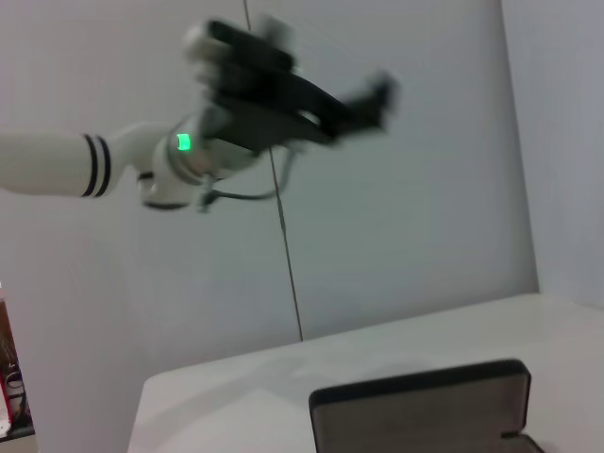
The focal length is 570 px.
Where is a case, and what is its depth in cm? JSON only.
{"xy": [423, 408], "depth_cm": 43.2}
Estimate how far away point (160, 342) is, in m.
0.809
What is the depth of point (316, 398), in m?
0.426
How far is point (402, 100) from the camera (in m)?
0.832
